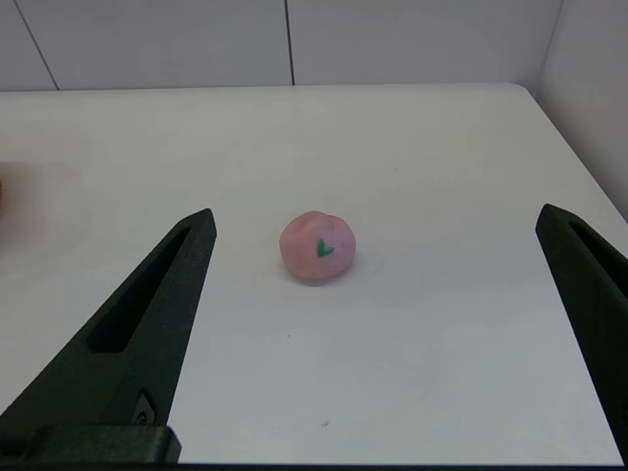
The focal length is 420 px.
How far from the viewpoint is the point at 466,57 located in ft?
2.086

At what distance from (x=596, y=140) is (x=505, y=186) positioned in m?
0.156

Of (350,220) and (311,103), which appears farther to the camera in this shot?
(311,103)

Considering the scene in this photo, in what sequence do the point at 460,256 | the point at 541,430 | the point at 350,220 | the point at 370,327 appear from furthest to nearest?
1. the point at 350,220
2. the point at 460,256
3. the point at 370,327
4. the point at 541,430

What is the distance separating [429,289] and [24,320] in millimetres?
318

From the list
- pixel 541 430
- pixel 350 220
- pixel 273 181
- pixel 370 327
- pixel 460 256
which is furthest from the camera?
pixel 273 181

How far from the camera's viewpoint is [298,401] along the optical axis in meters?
0.268

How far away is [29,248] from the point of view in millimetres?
406

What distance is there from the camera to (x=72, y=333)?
1.067 feet

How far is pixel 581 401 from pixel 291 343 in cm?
19.2

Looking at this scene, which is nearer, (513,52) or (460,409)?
(460,409)

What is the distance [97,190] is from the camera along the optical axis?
47.7cm

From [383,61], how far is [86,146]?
43.9cm

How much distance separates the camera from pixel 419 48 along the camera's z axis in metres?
0.631

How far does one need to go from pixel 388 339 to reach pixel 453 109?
409mm

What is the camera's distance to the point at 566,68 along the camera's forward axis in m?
0.562

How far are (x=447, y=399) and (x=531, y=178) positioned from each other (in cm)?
29.1

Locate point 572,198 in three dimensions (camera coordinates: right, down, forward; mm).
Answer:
(262, -38, 413)

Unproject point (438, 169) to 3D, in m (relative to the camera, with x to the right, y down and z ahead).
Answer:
(0.141, -0.075, 0.471)

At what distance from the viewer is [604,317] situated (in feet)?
0.283

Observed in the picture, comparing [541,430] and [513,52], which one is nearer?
[541,430]

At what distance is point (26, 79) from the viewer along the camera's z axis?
70.8 centimetres

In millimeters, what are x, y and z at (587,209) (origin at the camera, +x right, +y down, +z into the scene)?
(268, -25, 398)
